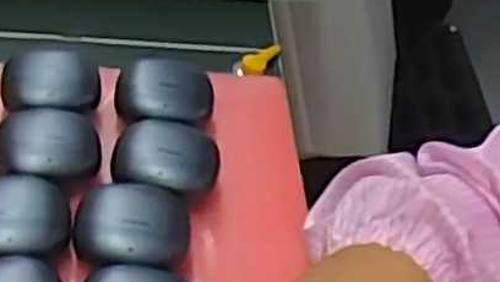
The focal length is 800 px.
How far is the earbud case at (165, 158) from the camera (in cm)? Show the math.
Edges: (115, 145), (219, 168)
True size ≈ 5.8 cm
Size in pixels = √((219 - 115)² + (168 - 145)²) = 107 px
Depth = focal length · true size / size in pixels = 800 · 5.8 / 107 = 43.4 cm
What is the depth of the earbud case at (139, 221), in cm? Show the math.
Edges: (73, 228), (190, 228)
True size ≈ 5.9 cm
Size in pixels = 190 - 73 = 117 px
Depth = focal length · true size / size in pixels = 800 · 5.9 / 117 = 40.3 cm
